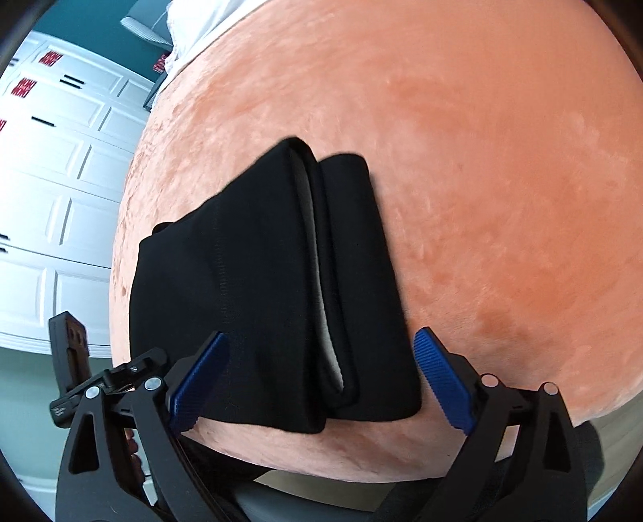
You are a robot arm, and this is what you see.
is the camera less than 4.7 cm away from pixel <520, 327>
No.

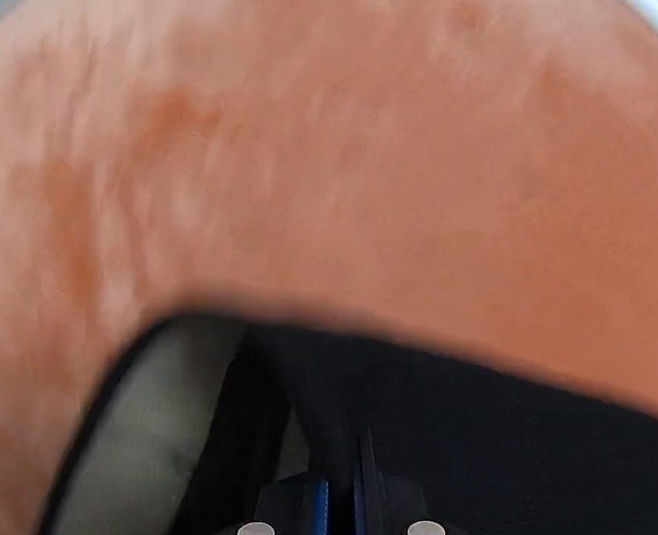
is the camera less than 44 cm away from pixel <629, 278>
Yes.

